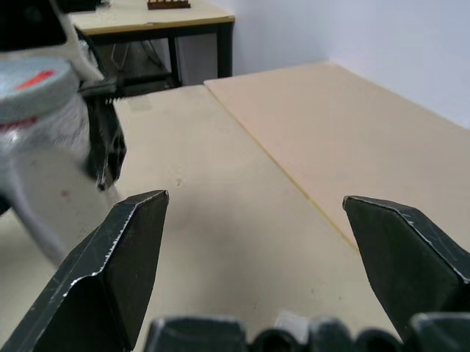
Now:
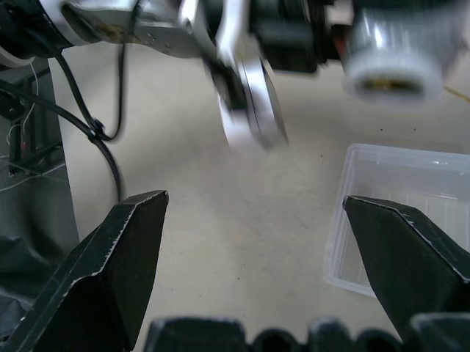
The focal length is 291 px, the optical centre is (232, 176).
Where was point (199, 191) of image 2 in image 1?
hidden
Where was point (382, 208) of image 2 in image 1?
on the gripper
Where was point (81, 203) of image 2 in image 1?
out of view
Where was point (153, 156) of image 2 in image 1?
hidden
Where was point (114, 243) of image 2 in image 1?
on the gripper
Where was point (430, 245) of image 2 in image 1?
on the gripper
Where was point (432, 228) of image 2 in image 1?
on the gripper
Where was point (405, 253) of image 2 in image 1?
on the gripper
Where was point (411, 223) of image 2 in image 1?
on the gripper
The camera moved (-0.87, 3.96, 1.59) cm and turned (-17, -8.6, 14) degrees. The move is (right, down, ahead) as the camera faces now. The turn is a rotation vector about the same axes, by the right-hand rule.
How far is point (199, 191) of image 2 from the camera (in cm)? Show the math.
In image 1: hidden, so can't triangulate
Depth ≈ 29.6 cm
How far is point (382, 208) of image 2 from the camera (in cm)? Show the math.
In image 1: it moves with the camera, so can't triangulate
Depth ≈ 8.1 cm
